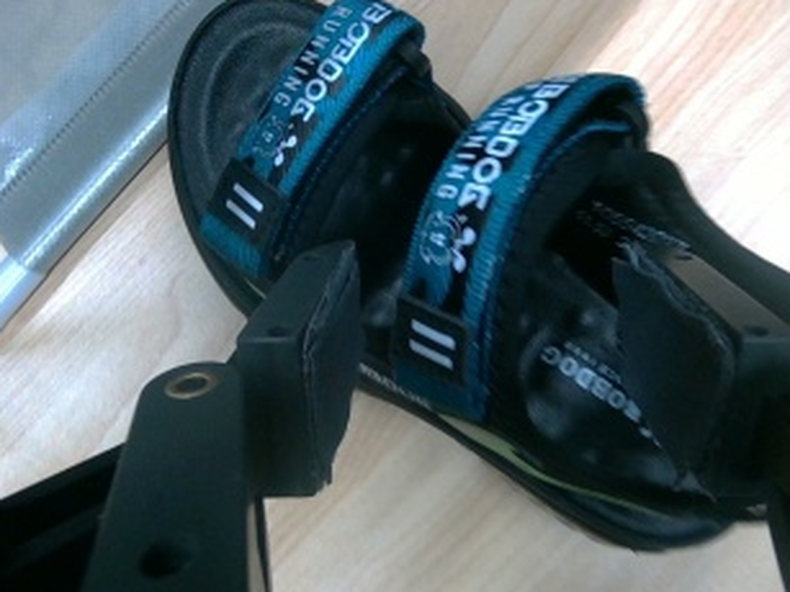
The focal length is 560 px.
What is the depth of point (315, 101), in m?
0.119
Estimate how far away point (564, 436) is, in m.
0.120
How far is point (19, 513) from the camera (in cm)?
6.5
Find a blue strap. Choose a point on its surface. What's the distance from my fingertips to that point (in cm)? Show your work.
Where the fingertips would meet: pixel (477, 274), depth: about 10.8 cm
Blue strap: pixel (533, 124), depth: about 10.4 cm
Forward = object depth - fingertip depth = 10.4 - 10.8 = -0.4 cm
Right of the fingertips: about 1.0 cm
Down from the fingertips: about -2.8 cm
Total distance = sqrt(forward^2 + right^2 + down^2) = sqrt((-0.4)^2 + 1.0^2 + (-2.8)^2) = 3.0 cm
